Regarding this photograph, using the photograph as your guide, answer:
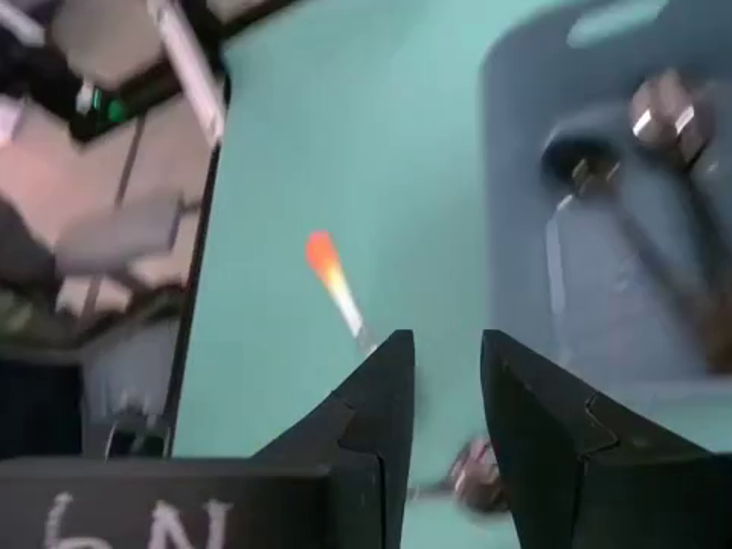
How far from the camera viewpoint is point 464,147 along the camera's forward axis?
350 millimetres

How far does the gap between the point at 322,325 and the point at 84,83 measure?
1.743 feet

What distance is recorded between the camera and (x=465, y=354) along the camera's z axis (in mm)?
288

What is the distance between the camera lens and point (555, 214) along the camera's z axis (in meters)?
0.289

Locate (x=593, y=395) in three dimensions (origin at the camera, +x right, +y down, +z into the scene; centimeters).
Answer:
(3.5, 1.8, 7.3)

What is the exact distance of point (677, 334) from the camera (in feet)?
0.752

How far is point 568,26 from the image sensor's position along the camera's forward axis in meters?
0.250

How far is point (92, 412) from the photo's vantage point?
0.450m

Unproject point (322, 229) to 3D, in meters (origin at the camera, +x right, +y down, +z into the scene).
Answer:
(-0.033, -0.035, 0.394)

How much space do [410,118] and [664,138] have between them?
194 millimetres

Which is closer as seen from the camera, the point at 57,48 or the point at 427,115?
the point at 427,115

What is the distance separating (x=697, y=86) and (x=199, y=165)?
455 mm

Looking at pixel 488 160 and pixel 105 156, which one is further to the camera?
pixel 105 156

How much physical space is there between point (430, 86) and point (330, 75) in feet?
0.407

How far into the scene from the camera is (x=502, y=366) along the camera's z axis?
8.7 cm

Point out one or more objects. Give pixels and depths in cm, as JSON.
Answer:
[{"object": "orange handle", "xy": [330, 282], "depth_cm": 36.6}]

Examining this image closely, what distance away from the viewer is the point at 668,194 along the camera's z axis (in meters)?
0.257

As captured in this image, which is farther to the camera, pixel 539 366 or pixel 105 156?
pixel 105 156
